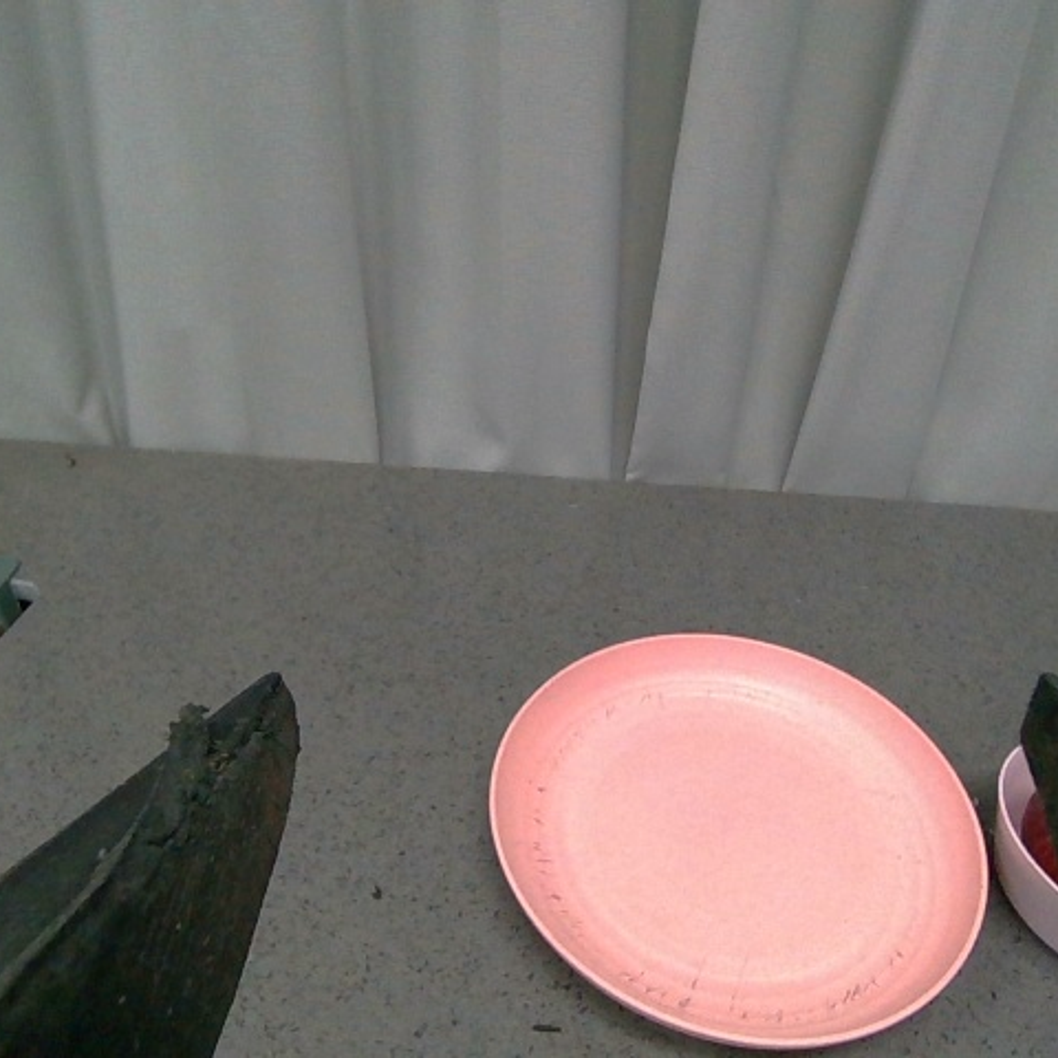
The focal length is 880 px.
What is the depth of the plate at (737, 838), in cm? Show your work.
True span ≈ 22.0 cm
Edges: (497, 761), (978, 921)
Span in the image = sqrt((978 - 497)^2 + (921 - 761)^2) = 507 px
Depth = focal length * true span / span in the image = 880 * 22.0 / 507 = 38.2 cm
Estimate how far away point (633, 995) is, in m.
0.342
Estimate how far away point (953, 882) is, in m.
0.388
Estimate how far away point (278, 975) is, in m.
0.355
